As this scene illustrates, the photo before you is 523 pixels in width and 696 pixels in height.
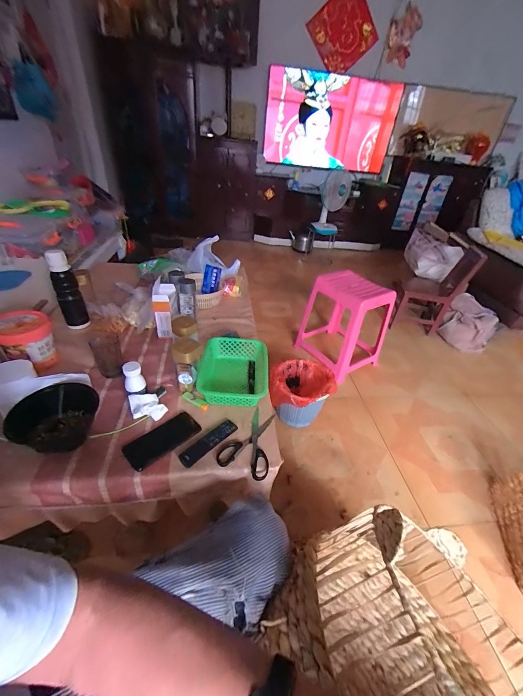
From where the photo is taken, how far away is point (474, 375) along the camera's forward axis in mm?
1620

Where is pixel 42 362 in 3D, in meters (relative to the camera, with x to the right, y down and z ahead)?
(-0.592, 0.040, 0.779)

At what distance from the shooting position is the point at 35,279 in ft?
3.38

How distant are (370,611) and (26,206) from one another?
200.0cm

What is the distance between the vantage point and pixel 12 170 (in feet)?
4.15

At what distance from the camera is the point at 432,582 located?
0.64 metres

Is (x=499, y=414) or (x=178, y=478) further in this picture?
(x=499, y=414)

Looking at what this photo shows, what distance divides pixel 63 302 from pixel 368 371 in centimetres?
141.1

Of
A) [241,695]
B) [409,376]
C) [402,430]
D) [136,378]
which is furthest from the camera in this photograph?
[409,376]

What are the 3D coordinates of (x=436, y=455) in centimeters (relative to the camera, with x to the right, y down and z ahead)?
(67.5, 41.5, 110.9)

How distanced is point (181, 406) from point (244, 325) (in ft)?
1.45

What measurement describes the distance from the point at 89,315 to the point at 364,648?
1.19m

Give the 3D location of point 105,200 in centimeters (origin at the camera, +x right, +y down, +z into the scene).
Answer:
(-90.8, -86.2, 167.8)

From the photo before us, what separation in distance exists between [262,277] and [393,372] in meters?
1.27

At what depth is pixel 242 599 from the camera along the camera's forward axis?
41.9 cm

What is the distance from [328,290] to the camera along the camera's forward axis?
4.784ft

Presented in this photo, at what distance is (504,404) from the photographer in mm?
1440

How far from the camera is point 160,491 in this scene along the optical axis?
0.60 metres

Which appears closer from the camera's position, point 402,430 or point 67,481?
point 67,481

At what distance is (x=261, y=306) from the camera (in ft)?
6.10

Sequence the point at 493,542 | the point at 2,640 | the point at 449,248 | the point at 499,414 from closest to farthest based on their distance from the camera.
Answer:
the point at 2,640 → the point at 493,542 → the point at 499,414 → the point at 449,248

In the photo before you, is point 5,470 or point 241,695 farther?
point 5,470

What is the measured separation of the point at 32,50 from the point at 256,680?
94.06 inches
